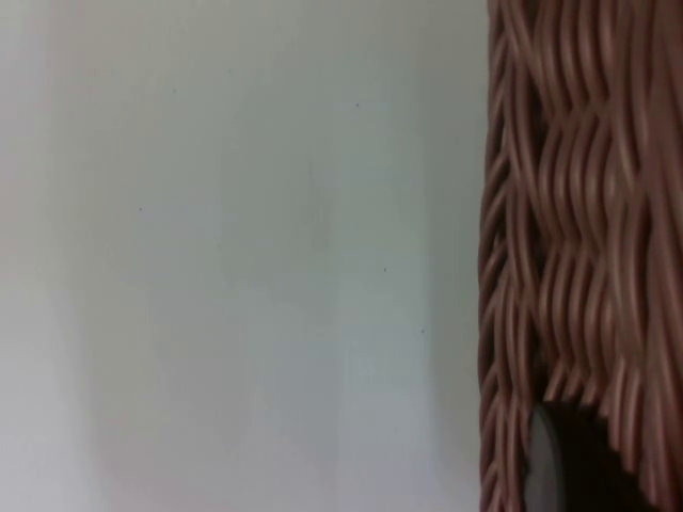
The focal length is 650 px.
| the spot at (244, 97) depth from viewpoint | 24 cm |
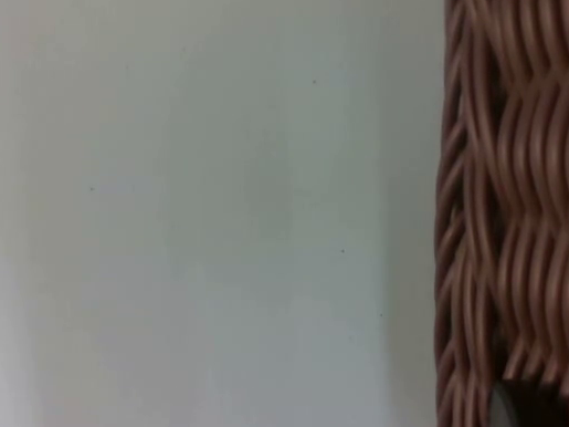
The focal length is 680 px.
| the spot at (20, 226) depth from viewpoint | 22 cm |
